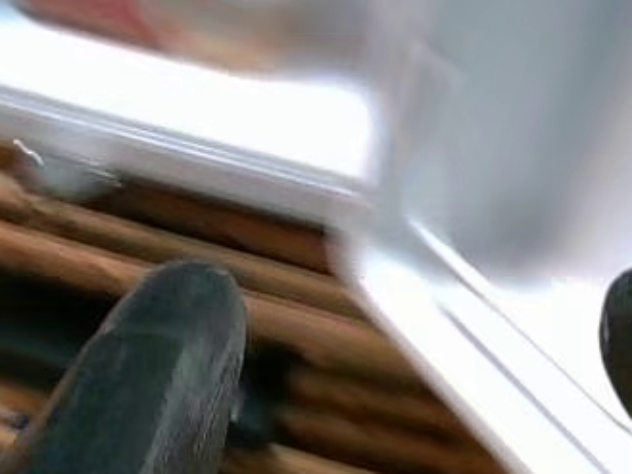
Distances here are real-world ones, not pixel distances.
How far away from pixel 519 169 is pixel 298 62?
247 mm

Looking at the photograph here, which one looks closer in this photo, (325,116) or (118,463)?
(118,463)

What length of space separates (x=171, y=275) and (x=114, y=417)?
3.1cm

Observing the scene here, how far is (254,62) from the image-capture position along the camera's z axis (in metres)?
0.440

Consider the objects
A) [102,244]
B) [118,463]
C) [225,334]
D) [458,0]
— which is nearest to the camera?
[118,463]

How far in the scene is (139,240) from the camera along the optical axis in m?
0.373

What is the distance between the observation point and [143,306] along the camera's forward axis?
83mm

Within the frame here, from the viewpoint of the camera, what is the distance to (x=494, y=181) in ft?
0.739

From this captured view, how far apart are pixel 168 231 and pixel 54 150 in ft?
0.234

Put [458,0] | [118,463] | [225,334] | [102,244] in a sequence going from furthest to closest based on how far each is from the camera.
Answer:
[102,244] → [458,0] → [225,334] → [118,463]

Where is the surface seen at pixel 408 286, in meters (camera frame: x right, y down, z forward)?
(0.027, 0.014, 0.223)

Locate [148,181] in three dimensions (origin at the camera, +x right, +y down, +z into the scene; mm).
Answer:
(-83, -28, 397)

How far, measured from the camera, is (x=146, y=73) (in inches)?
15.88

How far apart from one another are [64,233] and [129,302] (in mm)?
310

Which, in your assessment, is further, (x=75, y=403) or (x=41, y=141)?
(x=41, y=141)

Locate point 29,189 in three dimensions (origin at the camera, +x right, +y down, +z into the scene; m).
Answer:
(-0.141, -0.024, 0.394)

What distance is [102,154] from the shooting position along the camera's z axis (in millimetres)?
395

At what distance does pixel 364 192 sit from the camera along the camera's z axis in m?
0.228

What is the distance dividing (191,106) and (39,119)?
0.076 m

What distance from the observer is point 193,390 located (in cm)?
7.2

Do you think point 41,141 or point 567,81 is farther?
point 41,141

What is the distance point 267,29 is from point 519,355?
30.0cm

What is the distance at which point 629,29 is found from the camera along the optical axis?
8.16 inches
